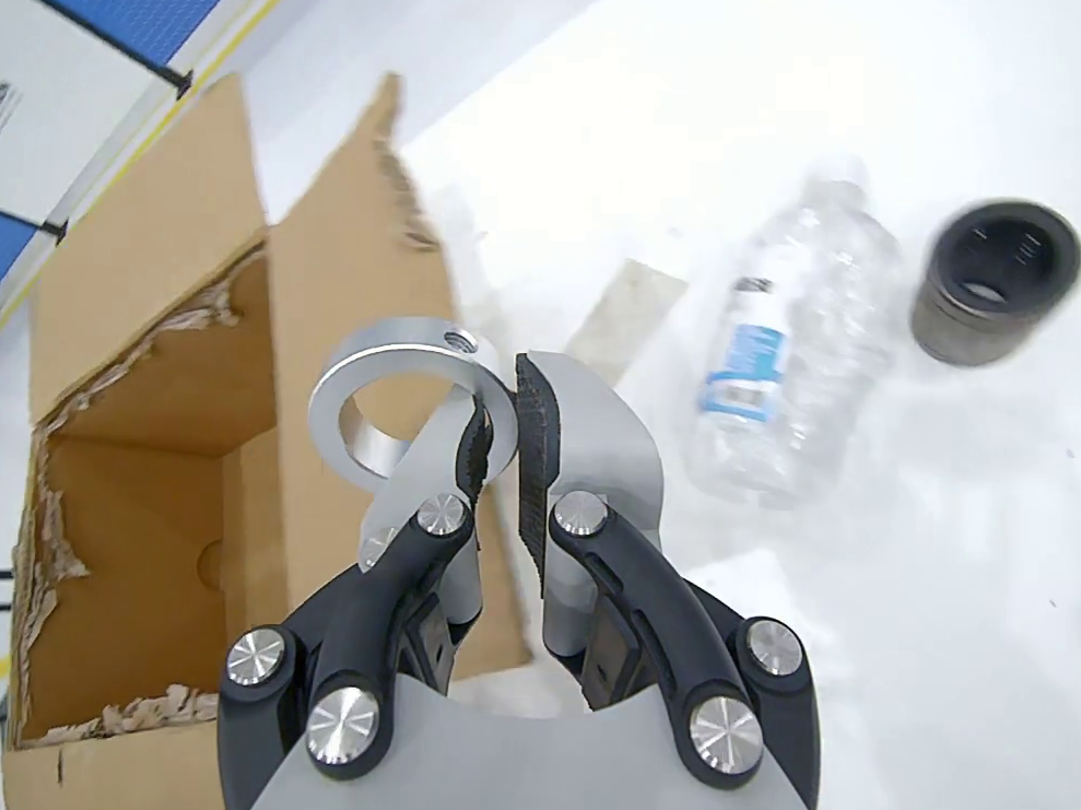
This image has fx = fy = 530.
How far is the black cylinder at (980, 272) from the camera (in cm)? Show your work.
Actual size ≈ 5.1 cm
Endpoints: (939, 236), (1039, 325)
Apparent size = √((1039 - 939)² + (325 - 236)²) = 134 px
Distance = focal length · actual size / apparent size = 530 · 5.1 / 134 = 20.2 cm
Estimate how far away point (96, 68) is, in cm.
246.5
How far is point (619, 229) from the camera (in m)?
0.367
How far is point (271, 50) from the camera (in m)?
2.284
